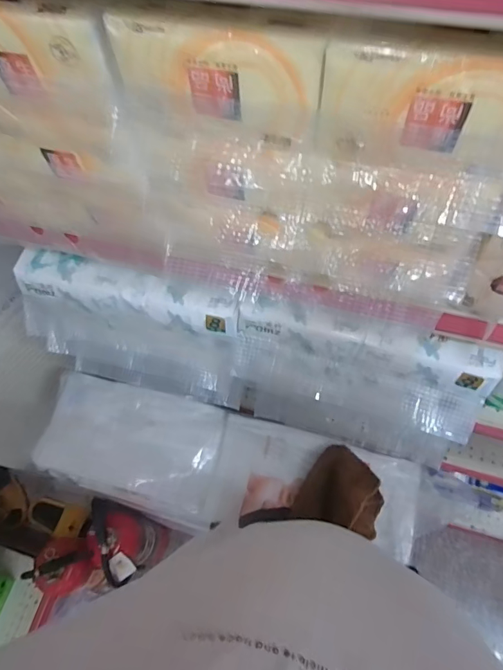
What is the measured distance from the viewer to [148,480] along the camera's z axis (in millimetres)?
858

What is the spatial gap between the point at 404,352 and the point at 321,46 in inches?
13.33

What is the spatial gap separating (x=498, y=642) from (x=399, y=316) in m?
1.316

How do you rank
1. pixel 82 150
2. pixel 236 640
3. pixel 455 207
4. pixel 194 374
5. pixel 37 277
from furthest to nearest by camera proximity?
pixel 194 374 → pixel 37 277 → pixel 82 150 → pixel 455 207 → pixel 236 640

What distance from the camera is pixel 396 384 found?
56.9 cm

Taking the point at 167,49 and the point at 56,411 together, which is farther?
the point at 56,411

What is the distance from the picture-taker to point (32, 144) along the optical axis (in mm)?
399

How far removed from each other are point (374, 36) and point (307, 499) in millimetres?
708

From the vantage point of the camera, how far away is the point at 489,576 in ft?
4.256

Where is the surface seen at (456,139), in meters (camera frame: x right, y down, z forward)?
(0.137, -0.131, 0.290)

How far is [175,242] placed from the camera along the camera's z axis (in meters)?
0.475

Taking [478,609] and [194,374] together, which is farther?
[478,609]

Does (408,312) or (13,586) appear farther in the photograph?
(13,586)

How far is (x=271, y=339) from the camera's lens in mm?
572

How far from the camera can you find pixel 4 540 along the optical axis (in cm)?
130.1

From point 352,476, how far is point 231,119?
0.630 metres

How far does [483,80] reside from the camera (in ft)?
0.839

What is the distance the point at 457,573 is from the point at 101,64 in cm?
153.2

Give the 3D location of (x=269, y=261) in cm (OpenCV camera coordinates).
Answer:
(1.9, -7.8, 45.8)

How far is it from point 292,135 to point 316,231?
99 mm

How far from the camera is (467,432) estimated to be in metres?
0.532

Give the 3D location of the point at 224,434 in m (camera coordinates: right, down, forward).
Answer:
(-0.054, 0.201, 0.870)

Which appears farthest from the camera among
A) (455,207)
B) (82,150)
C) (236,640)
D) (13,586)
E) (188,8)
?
(13,586)
